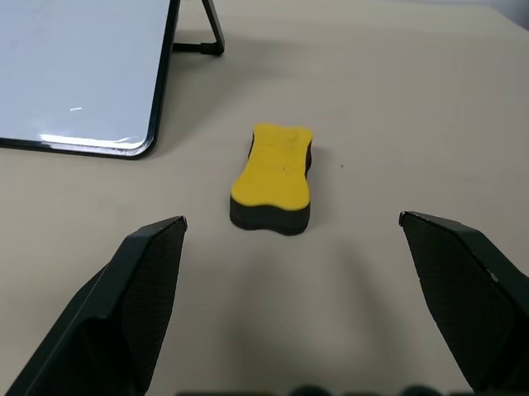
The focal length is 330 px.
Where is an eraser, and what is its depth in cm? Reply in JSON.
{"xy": [273, 169], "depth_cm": 17.6}
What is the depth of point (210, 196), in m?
0.184
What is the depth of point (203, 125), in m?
0.228
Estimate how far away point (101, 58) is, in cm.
20.9
